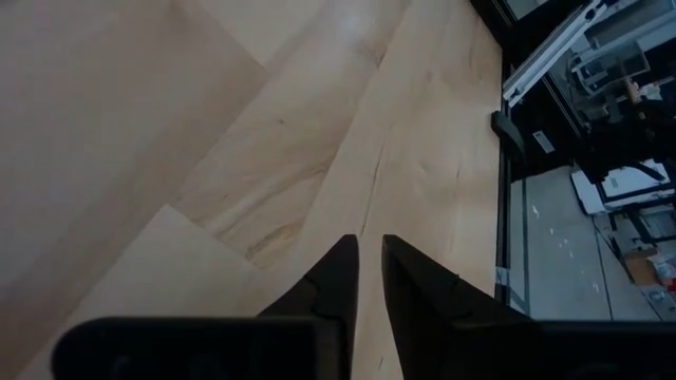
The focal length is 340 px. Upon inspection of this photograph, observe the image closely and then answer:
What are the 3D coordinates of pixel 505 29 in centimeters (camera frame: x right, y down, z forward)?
(21.4, -21.4, 44.1)

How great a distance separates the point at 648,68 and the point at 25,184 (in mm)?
4868

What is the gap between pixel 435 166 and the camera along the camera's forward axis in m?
0.24

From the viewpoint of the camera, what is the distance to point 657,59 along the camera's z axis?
3.47 m

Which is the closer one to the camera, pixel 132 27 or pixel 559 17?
pixel 132 27

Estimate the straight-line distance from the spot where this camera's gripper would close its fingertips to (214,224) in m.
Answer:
0.06

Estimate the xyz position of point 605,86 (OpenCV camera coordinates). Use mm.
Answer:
(2795, -1137, 3565)

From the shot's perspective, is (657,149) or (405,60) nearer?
(405,60)

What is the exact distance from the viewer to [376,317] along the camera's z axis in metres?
0.16

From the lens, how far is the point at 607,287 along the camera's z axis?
3207 mm

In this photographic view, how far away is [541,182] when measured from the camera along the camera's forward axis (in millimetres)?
3145

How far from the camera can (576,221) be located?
340.7cm

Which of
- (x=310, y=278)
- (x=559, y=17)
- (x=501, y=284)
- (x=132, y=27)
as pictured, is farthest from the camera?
(x=559, y=17)

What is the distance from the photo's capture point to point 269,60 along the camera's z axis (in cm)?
16.4

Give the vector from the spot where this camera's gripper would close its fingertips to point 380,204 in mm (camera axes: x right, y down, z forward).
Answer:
(11, -13, 74)

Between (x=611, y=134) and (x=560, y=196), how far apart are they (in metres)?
3.34

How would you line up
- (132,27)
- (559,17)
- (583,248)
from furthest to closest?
(583,248) → (559,17) → (132,27)

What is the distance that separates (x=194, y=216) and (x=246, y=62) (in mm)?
77

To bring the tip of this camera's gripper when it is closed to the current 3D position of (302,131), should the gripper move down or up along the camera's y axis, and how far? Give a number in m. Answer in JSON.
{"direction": "up", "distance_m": 0.049}

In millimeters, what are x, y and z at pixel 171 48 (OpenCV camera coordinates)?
(-65, -56, 131)

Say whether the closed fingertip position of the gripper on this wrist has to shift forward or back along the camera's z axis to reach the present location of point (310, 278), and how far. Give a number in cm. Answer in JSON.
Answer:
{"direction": "back", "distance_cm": 3.6}

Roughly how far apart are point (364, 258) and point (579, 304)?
329.2cm

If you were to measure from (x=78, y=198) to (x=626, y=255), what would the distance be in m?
4.83

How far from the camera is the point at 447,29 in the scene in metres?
0.34

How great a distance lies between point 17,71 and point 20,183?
0.110ft

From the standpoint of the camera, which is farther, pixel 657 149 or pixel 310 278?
pixel 657 149

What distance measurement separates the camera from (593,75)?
360.3cm
